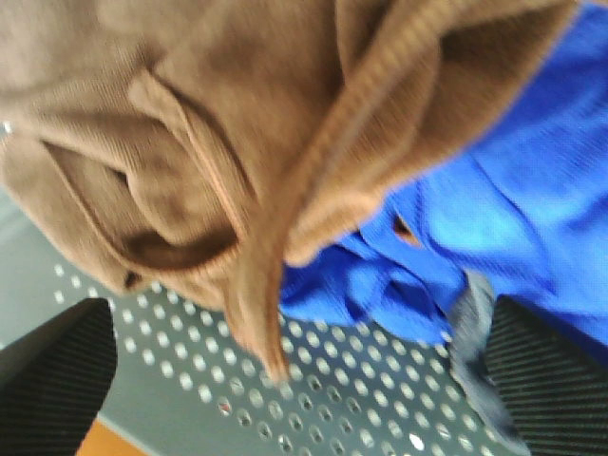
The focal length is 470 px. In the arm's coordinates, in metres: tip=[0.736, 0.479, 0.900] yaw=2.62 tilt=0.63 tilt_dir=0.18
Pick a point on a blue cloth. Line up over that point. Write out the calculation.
Blue cloth: at (512, 208)
Where the gripper would land: (301, 330)
Gap right in the picture ~ 0.040 m
Gap up in the picture ~ -0.011 m (measured in the arm's xy plane; from this camera angle, the point appears above the landing spot)
Picture right, in the arm's axes = (cos(yaw), sin(yaw)) = (cos(2.62), sin(2.62)) = (-0.867, 0.498)
Picture up, in the arm's axes = (-sin(yaw), cos(yaw)) = (-0.498, -0.867)
Move = gap right * picture right + gap up * picture up = 0.040 * (-0.867, 0.498) + (-0.011) * (-0.498, -0.867) = (-0.029, 0.029) m
New position = tip + move = (0.736, 0.479) + (-0.029, 0.029) = (0.707, 0.508) m
Distance to move = sqrt((-0.029)**2 + 0.029**2) = 0.041 m
Lined up to begin with (within 0.02 m)? 0.041 >= 0.02, so no
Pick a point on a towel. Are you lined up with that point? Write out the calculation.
Towel: at (237, 114)
Where the gripper would land: (301, 330)
Gap right in the picture ~ -0.062 m
Gap up in the picture ~ 0.010 m
Picture right, in the arm's axes = (cos(yaw), sin(yaw)) = (cos(2.62), sin(2.62)) = (-0.867, 0.498)
Picture up, in the arm's axes = (-sin(yaw), cos(yaw)) = (-0.498, -0.867)
Move = gap right * picture right + gap up * picture up = -0.062 * (-0.867, 0.498) + 0.010 * (-0.498, -0.867) = (0.049, -0.040) m
New position = tip + move = (0.736, 0.479) + (0.049, -0.040) = (0.785, 0.439) m
Distance to move = sqrt(0.049**2 + (-0.040)**2) = 0.063 m
Lined up (within 0.02 m)? 0.063 >= 0.02, so no
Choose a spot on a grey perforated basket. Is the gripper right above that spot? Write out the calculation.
Grey perforated basket: at (360, 389)
Where the gripper would land: (301, 330)
Gap right in the picture ~ 0.009 m
Gap up in the picture ~ -0.117 m
Picture right, in the arm's axes = (cos(yaw), sin(yaw)) = (cos(2.62), sin(2.62)) = (-0.867, 0.498)
Picture up, in the arm's axes = (-sin(yaw), cos(yaw)) = (-0.498, -0.867)
Move = gap right * picture right + gap up * picture up = 0.009 * (-0.867, 0.498) + (-0.117) * (-0.498, -0.867) = (0.050, 0.106) m
New position = tip + move = (0.736, 0.479) + (0.050, 0.106) = (0.786, 0.585) m
Distance to move = sqrt(0.050**2 + 0.106**2) = 0.117 m
Lined up (within 0.02 m)? 0.117 >= 0.02, so no
